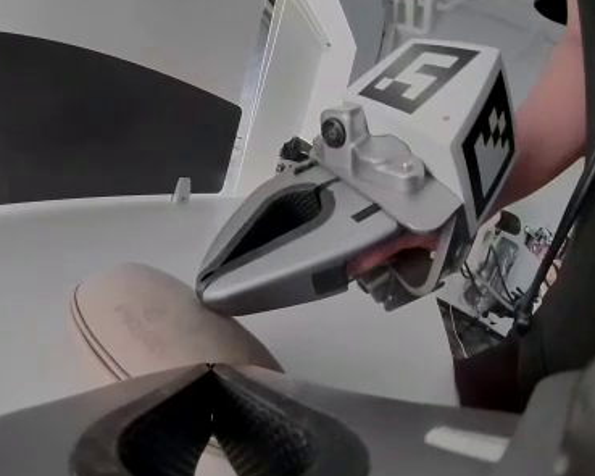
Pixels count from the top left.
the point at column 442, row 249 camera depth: 11.5 cm
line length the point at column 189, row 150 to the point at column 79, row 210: 27.6 cm
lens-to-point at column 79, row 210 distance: 27.8 cm
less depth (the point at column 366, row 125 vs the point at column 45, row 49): the point at column 366, row 125
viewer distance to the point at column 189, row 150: 48.5 cm
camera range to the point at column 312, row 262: 11.1 cm
